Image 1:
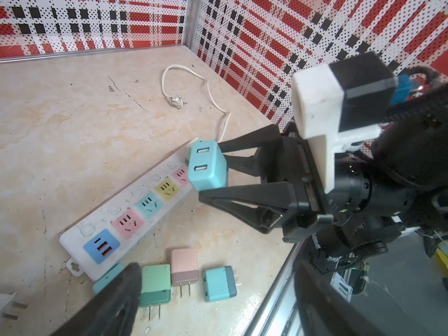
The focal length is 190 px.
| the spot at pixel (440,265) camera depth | 52.8 centimeters |
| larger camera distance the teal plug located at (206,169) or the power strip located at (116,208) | The power strip |
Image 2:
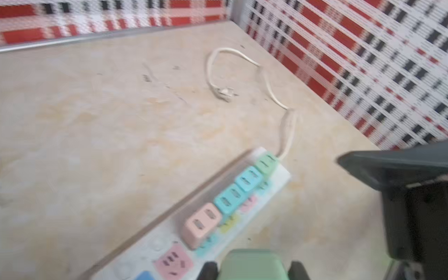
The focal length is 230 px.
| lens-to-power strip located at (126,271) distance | 27.5 centimeters |
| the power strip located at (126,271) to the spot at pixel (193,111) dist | 29.0 centimeters |
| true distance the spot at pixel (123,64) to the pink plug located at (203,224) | 39.8 centimeters |
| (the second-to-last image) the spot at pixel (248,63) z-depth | 69.1 centimeters |
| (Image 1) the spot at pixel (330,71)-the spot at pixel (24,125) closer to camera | The spot at pixel (330,71) |
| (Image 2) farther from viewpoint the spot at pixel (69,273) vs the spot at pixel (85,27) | The spot at pixel (85,27) |
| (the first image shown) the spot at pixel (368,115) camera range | 10.6 centimeters |
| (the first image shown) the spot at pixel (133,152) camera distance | 39.3 centimeters |
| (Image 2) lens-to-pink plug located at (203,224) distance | 27.7 centimeters |
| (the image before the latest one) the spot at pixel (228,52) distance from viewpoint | 71.9 centimeters |
